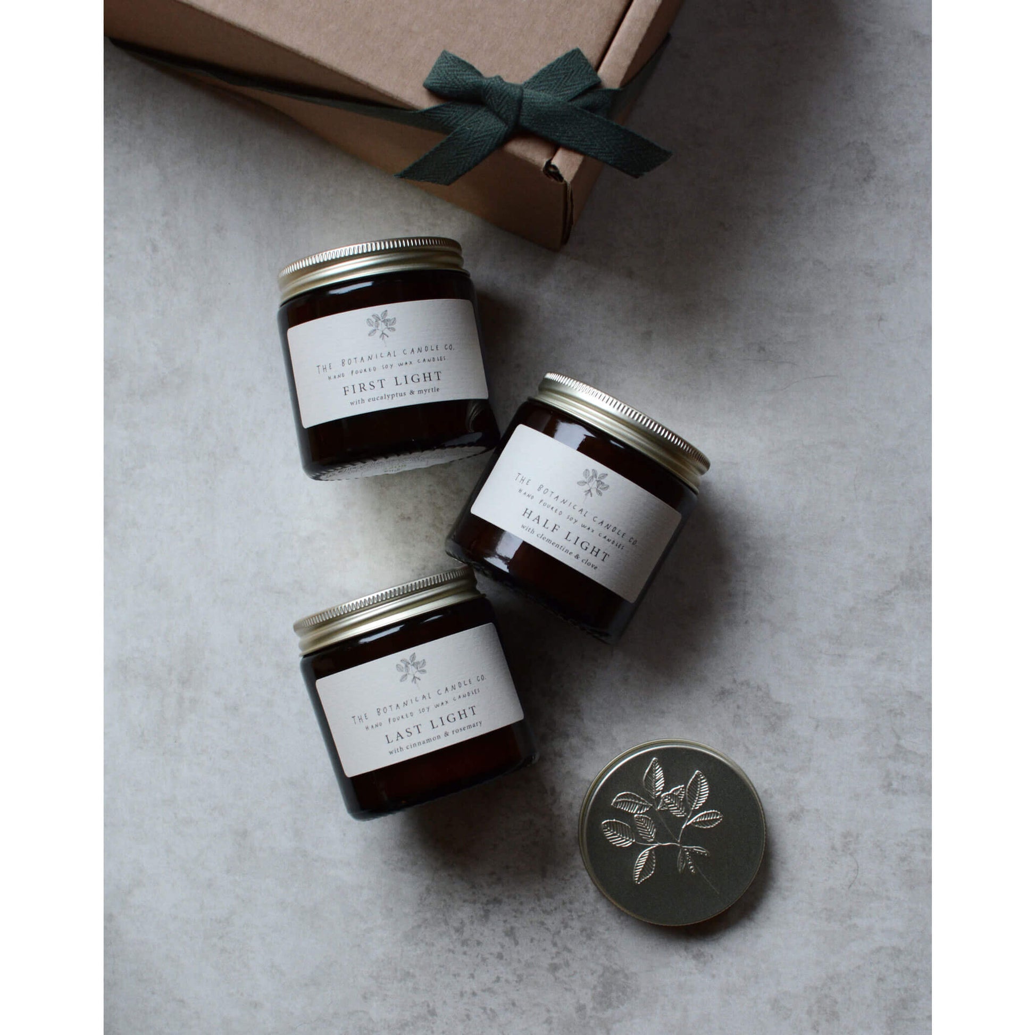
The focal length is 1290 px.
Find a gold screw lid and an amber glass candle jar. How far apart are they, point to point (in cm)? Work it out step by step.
Gold screw lid: pixel (369, 262), depth: about 44.1 cm
Amber glass candle jar: pixel (581, 504), depth: about 43.5 cm
Gap in the image plane: about 11.0 cm
Depth gap = 44.1 - 43.5 = 0.6 cm
Straight-line distance = sqrt(gap in the image plane^2 + depth gap^2) = sqrt(11.0^2 + 0.6^2) = 11.0 cm
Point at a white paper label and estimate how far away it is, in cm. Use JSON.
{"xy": [420, 701], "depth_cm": 44.1}
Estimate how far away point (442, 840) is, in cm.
50.1
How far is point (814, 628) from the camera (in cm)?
49.8
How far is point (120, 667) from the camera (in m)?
0.509
